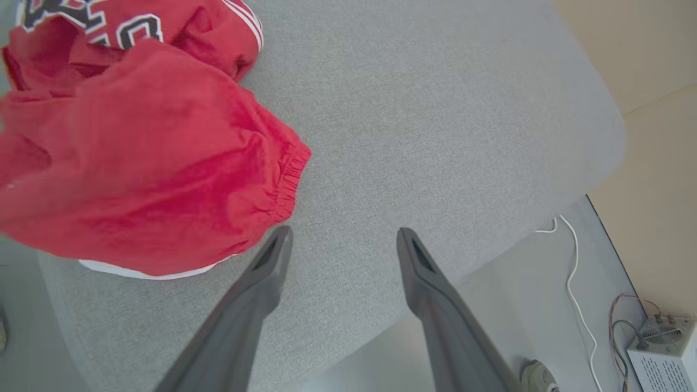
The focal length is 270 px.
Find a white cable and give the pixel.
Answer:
(571, 276)

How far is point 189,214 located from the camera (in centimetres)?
17.9

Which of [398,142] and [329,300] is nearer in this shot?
[329,300]

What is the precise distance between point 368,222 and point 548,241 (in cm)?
89.5

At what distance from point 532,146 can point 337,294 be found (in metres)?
0.368

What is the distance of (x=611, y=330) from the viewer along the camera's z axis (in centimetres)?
87.5

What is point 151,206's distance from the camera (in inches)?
6.63

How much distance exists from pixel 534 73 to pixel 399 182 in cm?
35.8

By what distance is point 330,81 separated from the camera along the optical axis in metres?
0.322

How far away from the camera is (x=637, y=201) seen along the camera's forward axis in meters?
0.798

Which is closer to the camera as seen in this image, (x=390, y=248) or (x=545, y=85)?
(x=390, y=248)

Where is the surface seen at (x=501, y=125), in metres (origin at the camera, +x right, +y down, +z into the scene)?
(0.228, -0.137, 0.384)

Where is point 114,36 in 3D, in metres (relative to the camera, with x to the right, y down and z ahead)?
(-0.191, -0.149, 0.205)

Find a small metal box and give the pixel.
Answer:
(664,354)

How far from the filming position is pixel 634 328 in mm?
911

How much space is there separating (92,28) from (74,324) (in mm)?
248

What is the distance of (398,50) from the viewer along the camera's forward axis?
14.44 inches

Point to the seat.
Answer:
[414,125]

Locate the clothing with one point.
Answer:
[136, 163]

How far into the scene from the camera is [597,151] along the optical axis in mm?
443

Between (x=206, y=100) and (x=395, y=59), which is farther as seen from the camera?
(x=395, y=59)
